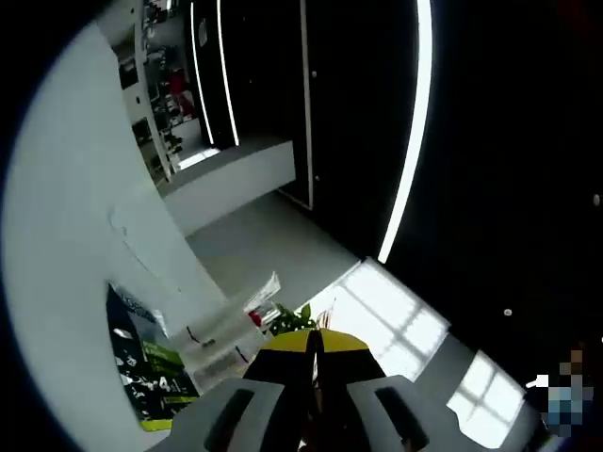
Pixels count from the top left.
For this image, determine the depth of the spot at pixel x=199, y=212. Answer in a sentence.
Looking through the camera, the spot at pixel x=199, y=212 is about 1.95 m away.
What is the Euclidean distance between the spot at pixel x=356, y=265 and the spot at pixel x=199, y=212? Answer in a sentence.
The spot at pixel x=356, y=265 and the spot at pixel x=199, y=212 sit about 2.14 m from each other.
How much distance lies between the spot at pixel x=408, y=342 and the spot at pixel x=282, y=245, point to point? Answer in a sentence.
Between the spot at pixel x=408, y=342 and the spot at pixel x=282, y=245, the distance is 2.19 m.
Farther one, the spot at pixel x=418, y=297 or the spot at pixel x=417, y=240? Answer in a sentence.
In this photo, of the spot at pixel x=418, y=297 and the spot at pixel x=417, y=240, the more distant one is the spot at pixel x=418, y=297.
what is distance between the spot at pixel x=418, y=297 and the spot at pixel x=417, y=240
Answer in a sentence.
The segment joining the spot at pixel x=418, y=297 and the spot at pixel x=417, y=240 has a length of 0.92 m.
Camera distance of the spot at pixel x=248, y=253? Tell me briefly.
The spot at pixel x=248, y=253 sits 2.69 m from the camera.
